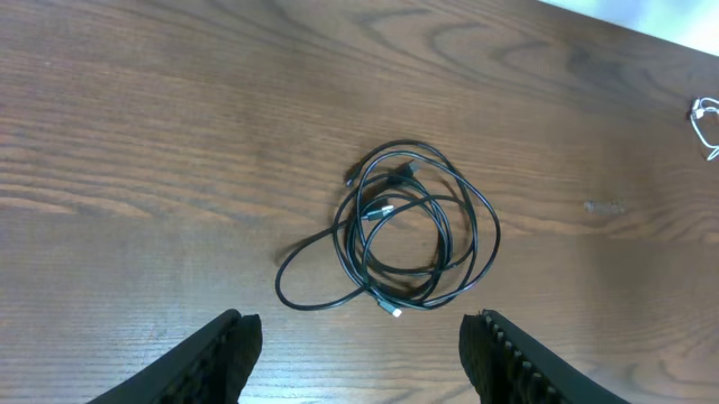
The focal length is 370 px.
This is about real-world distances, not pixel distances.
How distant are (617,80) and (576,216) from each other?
24.8 centimetres

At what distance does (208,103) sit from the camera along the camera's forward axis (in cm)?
37.2

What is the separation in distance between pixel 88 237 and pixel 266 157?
17.6cm

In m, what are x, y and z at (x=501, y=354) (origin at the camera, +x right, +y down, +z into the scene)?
(0.030, 0.033, 0.079)

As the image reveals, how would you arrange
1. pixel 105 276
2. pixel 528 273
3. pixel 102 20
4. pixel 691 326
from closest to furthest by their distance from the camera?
pixel 105 276 < pixel 102 20 < pixel 528 273 < pixel 691 326

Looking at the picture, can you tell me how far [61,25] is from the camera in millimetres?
336

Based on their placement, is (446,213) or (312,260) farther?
(446,213)

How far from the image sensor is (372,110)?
0.432m

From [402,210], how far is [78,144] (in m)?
0.325

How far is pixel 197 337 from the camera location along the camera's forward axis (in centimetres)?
7.6

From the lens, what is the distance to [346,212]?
1.334 feet

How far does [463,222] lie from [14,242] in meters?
0.447

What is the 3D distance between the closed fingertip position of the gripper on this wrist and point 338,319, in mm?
310

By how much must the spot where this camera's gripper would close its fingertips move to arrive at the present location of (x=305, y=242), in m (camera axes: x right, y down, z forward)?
(-0.060, 0.009, 0.293)

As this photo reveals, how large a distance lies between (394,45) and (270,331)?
0.362m

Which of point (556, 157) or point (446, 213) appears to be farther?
point (556, 157)

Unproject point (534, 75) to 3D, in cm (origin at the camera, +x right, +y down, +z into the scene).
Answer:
(24.8, -18.3, 52.3)

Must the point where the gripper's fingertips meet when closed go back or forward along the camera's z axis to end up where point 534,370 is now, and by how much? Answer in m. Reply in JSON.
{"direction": "back", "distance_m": 0.030}

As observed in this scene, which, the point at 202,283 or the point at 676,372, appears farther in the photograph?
the point at 676,372

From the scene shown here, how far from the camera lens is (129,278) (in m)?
0.332

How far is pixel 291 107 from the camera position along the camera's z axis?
1.312 feet

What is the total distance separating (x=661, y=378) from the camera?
53.9 centimetres

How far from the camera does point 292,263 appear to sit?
382 millimetres

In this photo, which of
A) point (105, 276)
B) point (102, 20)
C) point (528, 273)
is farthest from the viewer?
point (528, 273)

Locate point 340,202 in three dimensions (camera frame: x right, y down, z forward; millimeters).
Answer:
(-24, 0, 406)

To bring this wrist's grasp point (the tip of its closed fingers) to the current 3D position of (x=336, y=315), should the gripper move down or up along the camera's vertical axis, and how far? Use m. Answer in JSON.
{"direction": "down", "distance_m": 0.088}

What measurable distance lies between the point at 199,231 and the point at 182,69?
0.166m
